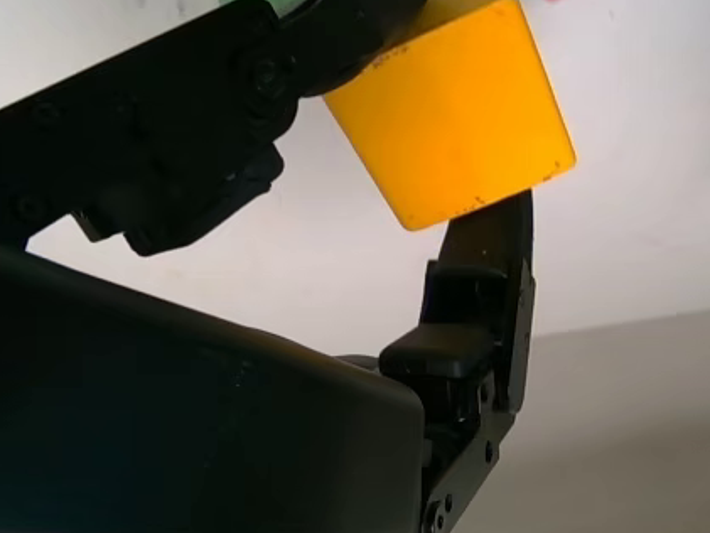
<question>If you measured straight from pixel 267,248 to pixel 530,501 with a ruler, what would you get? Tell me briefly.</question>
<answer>Just about 45.8 centimeters.</answer>
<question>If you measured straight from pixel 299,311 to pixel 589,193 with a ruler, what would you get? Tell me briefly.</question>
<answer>Just about 27.3 centimeters.</answer>
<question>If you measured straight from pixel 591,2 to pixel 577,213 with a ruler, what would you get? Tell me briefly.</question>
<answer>Just about 23.9 centimeters.</answer>
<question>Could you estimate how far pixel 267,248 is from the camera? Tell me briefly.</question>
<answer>Maybe 50.7 centimeters.</answer>
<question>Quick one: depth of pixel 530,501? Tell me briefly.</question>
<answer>Around 75.8 centimeters.</answer>
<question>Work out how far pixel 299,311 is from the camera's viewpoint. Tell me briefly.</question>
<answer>Approximately 61.2 centimeters.</answer>
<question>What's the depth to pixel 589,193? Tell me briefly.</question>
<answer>Depth: 53.4 centimeters.</answer>
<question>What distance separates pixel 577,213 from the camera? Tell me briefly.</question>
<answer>56.0 centimeters or so.</answer>
